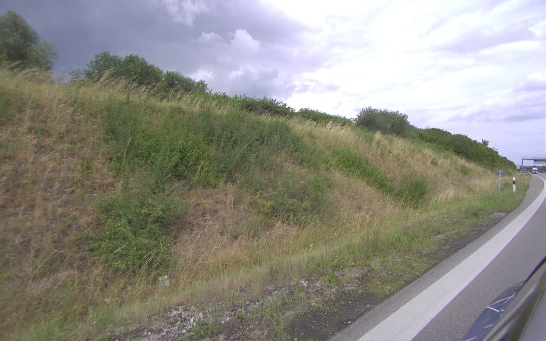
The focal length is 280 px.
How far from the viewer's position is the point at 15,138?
611 cm

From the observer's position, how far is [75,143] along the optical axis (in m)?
6.93

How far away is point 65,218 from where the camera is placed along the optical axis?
5.10 metres

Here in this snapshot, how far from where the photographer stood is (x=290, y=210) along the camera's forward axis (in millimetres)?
8013

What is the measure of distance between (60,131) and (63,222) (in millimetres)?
2963

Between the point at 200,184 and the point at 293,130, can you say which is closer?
the point at 200,184

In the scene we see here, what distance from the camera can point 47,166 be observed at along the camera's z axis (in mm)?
5901

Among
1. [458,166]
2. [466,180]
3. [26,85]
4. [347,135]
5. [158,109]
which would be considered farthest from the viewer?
[458,166]

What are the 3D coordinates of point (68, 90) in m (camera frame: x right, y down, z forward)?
(-6.21, -2.29, 8.73)

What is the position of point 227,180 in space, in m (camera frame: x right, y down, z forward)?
(-1.22, 0.37, 8.30)

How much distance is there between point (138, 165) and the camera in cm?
707

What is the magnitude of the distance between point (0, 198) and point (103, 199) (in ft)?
5.06

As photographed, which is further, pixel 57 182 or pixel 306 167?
pixel 306 167

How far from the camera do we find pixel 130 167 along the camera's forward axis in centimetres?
698

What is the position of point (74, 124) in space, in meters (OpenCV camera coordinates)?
(-5.13, -1.07, 7.44)

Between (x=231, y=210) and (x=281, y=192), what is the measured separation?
1730mm

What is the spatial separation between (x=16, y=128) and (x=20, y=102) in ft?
4.25

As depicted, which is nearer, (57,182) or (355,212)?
(57,182)

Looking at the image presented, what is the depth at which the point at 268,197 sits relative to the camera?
26.6ft

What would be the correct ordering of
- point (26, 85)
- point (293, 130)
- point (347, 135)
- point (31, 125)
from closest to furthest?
point (31, 125)
point (26, 85)
point (293, 130)
point (347, 135)

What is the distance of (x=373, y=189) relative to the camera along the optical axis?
12.6 m

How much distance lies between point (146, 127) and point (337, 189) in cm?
697

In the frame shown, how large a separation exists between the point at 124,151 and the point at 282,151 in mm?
6096
